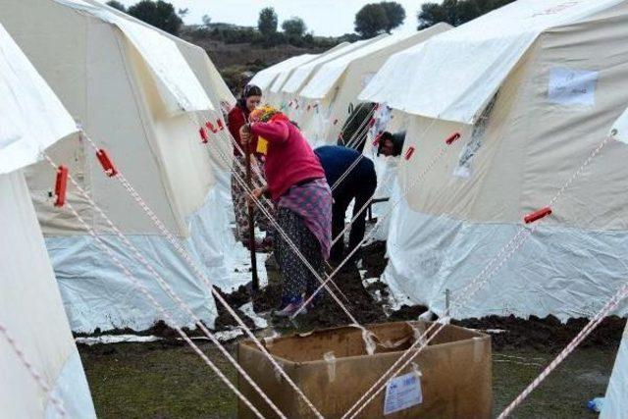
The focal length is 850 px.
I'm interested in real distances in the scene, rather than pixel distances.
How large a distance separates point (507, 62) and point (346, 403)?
301 cm

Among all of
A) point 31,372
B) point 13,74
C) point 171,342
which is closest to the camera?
point 31,372

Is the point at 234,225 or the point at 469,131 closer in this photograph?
the point at 469,131

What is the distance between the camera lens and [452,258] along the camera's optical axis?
233 inches

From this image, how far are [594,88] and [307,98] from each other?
36.8ft

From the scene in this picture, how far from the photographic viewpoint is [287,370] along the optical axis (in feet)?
11.7

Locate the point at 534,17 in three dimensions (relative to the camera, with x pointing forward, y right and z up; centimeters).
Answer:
(676, 175, 152)

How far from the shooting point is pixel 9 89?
2832mm

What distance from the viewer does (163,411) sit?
4438 mm

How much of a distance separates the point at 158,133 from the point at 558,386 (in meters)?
3.18

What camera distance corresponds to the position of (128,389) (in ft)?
15.6

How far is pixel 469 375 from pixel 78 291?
2.87 metres

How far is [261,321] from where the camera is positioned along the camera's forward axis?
600 centimetres

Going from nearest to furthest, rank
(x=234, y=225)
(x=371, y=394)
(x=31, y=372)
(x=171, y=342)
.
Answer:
(x=31, y=372), (x=371, y=394), (x=171, y=342), (x=234, y=225)

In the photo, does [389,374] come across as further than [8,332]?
Yes

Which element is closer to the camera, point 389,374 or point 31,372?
point 31,372

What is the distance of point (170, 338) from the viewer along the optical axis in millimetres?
5539

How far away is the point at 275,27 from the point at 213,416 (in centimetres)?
5846

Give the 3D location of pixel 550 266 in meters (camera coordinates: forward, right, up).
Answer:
(5.69, 1.58, -0.38)

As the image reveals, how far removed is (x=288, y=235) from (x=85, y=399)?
2.85m

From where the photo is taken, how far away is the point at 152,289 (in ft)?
18.8

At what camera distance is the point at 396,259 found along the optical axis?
700 centimetres

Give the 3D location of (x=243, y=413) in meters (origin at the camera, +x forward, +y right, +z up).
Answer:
(3.86, -0.32, -0.92)
